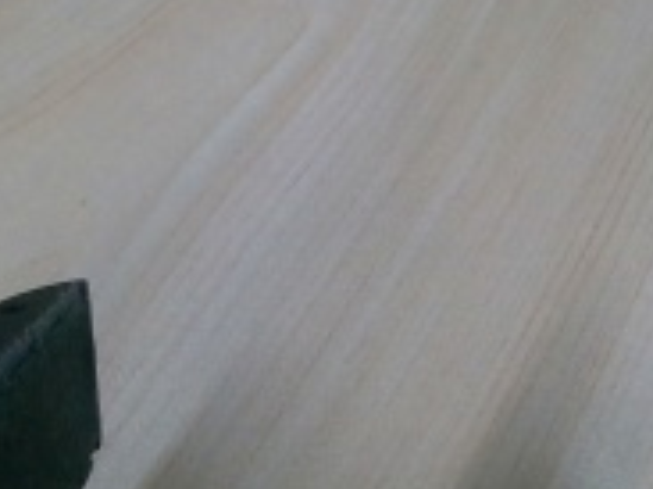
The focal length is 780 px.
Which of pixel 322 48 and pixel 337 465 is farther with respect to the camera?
pixel 322 48

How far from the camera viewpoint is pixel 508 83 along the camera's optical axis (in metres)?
0.160

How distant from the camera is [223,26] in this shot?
0.165 m

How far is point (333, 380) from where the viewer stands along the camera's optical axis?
0.412 feet

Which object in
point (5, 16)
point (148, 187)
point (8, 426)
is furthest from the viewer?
point (5, 16)

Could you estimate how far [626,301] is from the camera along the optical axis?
13.5 centimetres

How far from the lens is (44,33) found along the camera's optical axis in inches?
6.39

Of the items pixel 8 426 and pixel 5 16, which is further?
pixel 5 16

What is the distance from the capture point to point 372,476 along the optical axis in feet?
0.387

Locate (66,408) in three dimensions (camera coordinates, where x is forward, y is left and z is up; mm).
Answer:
(84, 29, -18)

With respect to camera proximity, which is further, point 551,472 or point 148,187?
point 148,187

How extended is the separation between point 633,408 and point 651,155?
0.054 m

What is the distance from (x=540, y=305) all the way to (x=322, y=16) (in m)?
0.078

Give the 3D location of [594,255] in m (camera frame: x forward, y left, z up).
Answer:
(0.140, -0.048, -0.002)

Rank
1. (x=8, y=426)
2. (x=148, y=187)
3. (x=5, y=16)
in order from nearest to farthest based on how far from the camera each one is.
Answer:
(x=8, y=426)
(x=148, y=187)
(x=5, y=16)

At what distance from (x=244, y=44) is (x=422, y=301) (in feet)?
0.223

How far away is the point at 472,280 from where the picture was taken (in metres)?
0.136

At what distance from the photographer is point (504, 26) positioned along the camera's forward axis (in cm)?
16.9

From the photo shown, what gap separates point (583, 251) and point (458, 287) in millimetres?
25

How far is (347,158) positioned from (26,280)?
0.062 meters

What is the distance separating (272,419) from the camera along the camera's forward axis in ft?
0.400

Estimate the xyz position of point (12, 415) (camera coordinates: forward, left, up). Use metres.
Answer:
(0.073, 0.030, -0.016)

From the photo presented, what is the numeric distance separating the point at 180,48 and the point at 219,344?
0.067 m
